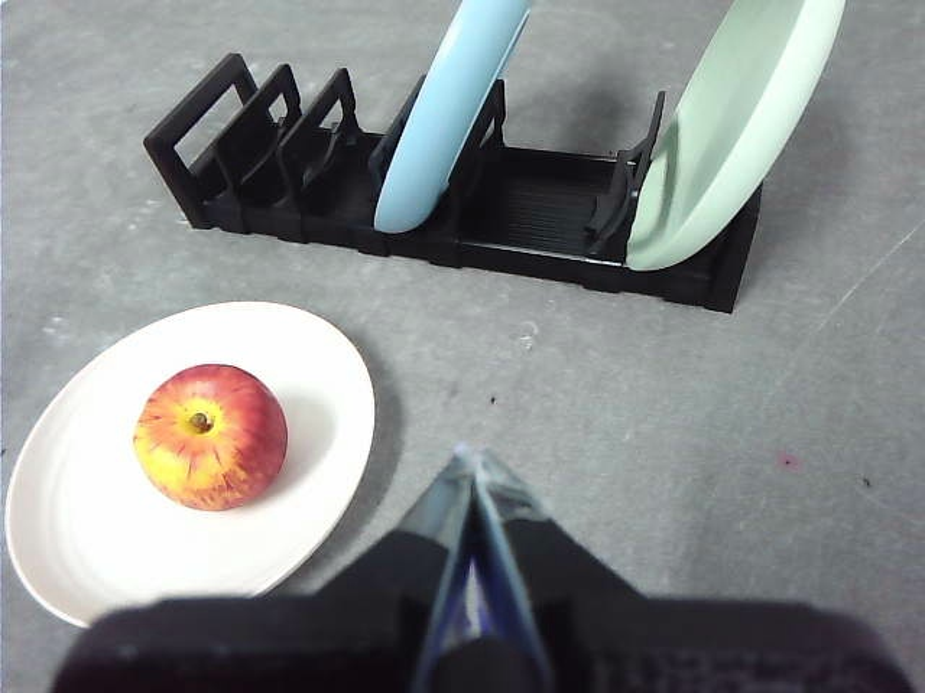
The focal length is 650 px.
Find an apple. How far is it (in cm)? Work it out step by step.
Position in the image: (210, 429)
Opposite edges: (160, 385), (264, 489)
Size in the image = √((264 - 160)² + (489 - 385)²) = 147 px
Physical size ≈ 7.3 cm
Depth = focal length · physical size / size in the image = 650 · 7.3 / 147 = 32.3 cm
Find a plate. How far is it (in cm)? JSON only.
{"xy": [97, 542], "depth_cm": 34.4}
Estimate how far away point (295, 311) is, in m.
0.41
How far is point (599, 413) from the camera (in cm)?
36.8
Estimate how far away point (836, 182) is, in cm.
45.8
